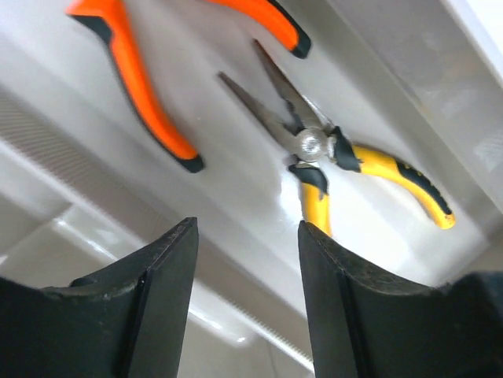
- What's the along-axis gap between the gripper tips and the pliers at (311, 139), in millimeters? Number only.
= 47
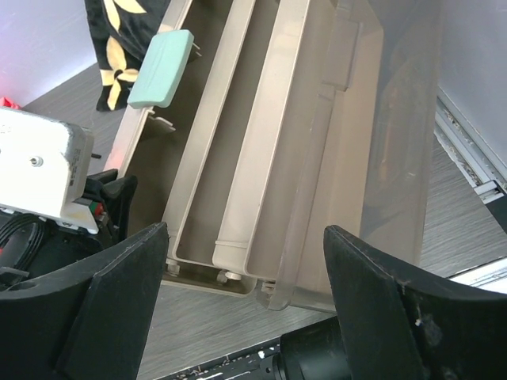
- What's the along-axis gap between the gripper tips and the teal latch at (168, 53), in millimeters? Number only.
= 233
